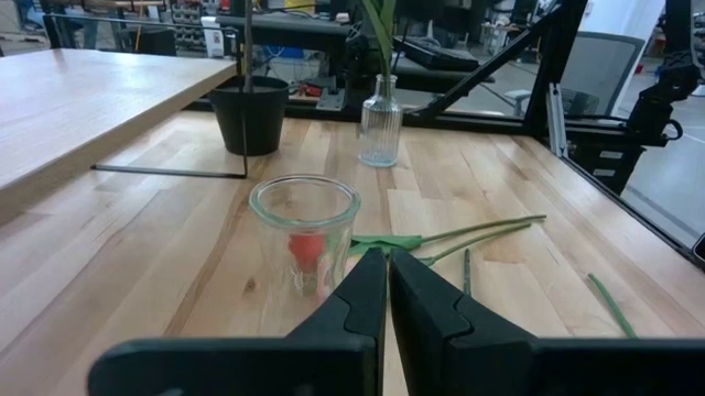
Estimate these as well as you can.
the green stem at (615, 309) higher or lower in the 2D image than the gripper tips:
lower
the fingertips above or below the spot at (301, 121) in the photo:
below
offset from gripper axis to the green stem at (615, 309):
right 212 millimetres / down 135 millimetres
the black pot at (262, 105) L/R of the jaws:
left
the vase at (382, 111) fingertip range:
409 millimetres
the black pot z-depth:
496 millimetres
